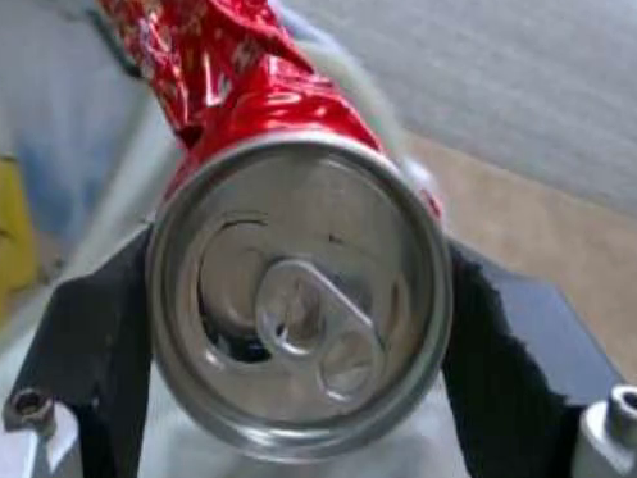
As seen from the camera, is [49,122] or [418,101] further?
[418,101]

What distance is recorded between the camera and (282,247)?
115mm

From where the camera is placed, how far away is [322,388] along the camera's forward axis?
0.389 feet

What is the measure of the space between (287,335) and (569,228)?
911mm

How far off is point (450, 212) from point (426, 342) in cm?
74.6

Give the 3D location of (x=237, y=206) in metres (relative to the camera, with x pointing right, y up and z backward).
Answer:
(-0.015, 0.004, -0.112)

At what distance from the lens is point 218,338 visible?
11.7cm

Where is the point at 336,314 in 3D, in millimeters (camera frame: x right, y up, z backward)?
(3, -10, -115)

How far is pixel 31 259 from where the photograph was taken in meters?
0.288

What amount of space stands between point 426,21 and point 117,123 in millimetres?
894

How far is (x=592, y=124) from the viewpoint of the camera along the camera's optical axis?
1.169 meters

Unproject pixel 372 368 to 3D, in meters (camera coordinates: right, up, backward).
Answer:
(0.010, -0.018, -0.117)

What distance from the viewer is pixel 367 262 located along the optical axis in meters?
0.117

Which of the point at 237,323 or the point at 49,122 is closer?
the point at 237,323

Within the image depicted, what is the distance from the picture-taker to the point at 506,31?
1.213 meters

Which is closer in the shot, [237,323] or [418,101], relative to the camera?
[237,323]

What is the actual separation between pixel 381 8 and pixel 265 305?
3.240 ft

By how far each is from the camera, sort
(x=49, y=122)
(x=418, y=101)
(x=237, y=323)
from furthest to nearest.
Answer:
1. (x=418, y=101)
2. (x=49, y=122)
3. (x=237, y=323)

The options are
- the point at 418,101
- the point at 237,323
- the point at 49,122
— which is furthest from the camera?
the point at 418,101

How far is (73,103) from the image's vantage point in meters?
0.270

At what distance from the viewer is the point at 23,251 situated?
283 millimetres

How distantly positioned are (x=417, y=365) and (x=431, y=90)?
0.903 meters
